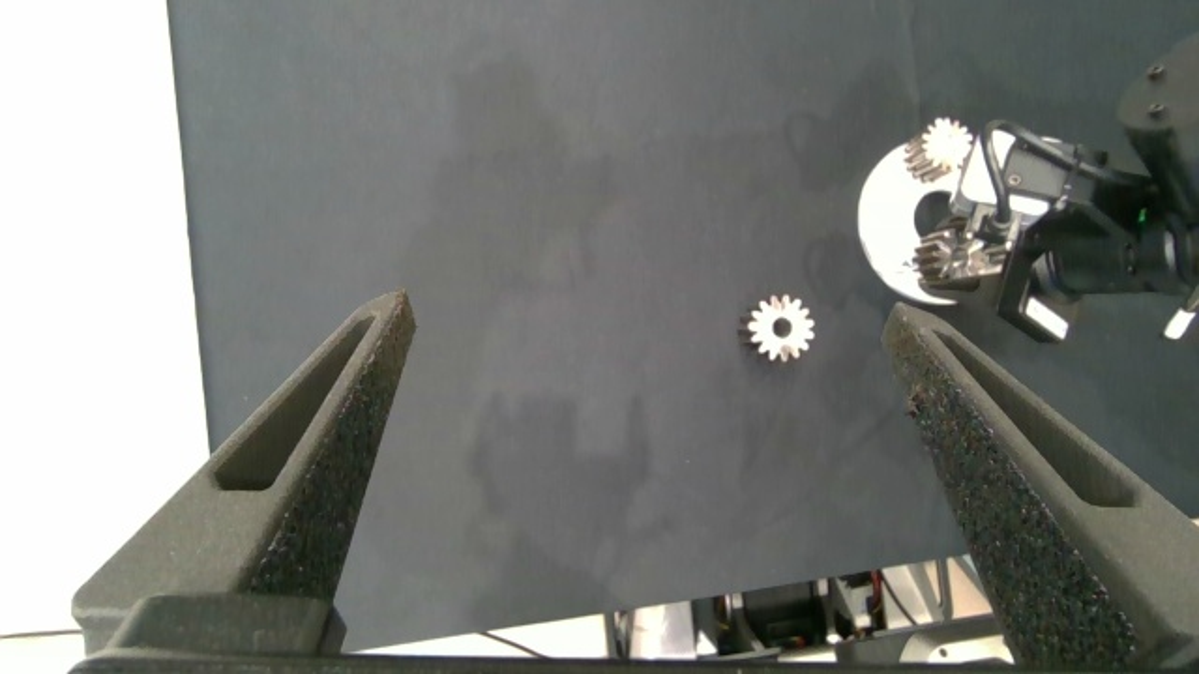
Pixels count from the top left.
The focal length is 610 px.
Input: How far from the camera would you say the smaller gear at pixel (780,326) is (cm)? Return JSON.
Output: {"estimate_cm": 46.9}
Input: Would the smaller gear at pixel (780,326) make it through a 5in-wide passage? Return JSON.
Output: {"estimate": true}
